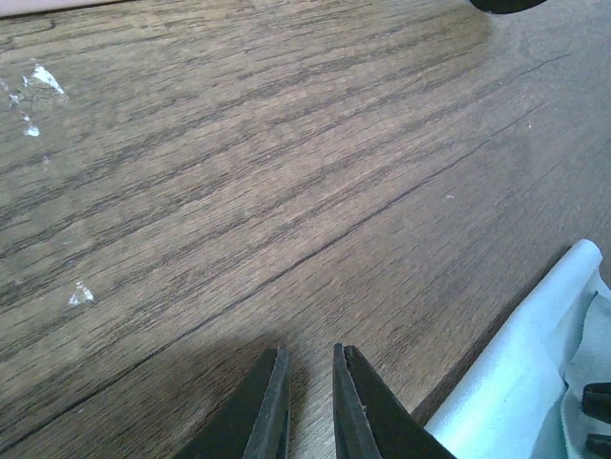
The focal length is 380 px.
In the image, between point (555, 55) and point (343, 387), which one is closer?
point (343, 387)

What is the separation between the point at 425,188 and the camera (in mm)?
150

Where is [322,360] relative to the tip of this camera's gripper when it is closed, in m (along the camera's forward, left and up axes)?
(0.015, -0.003, -0.003)

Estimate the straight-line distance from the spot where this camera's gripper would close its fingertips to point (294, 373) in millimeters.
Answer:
12

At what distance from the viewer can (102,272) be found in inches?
3.74

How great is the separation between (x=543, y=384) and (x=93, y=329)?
148 millimetres

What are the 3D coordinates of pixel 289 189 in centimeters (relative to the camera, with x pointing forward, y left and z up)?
(12.5, 0.7, 1.4)

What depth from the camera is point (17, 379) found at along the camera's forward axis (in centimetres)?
8.1

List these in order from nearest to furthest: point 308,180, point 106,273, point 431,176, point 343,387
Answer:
point 343,387
point 106,273
point 308,180
point 431,176

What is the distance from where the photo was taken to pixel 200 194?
113 millimetres

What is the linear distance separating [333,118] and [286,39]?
1.50 inches

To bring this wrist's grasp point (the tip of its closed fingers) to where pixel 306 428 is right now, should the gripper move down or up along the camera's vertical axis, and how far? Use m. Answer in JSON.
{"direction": "down", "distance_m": 0.019}

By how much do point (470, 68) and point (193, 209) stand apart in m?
0.165

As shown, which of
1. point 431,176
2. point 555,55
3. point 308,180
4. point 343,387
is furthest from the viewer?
point 555,55

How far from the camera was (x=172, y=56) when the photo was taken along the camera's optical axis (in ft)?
0.411

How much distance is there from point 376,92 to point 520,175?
0.270ft

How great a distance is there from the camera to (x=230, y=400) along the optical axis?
0.065 metres

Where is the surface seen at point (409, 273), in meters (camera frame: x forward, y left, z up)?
(0.133, -0.035, -0.014)

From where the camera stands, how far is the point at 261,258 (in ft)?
0.371

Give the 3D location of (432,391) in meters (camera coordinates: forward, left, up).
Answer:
(0.120, -0.040, -0.051)

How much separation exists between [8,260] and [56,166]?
27mm

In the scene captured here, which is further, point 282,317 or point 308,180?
point 308,180

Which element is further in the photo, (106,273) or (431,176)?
(431,176)

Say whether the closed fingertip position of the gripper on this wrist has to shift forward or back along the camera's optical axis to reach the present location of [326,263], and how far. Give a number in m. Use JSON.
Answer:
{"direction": "forward", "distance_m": 0.026}

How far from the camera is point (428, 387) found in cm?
12.0

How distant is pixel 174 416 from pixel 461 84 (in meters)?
0.187

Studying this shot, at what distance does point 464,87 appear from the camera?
18.5 centimetres
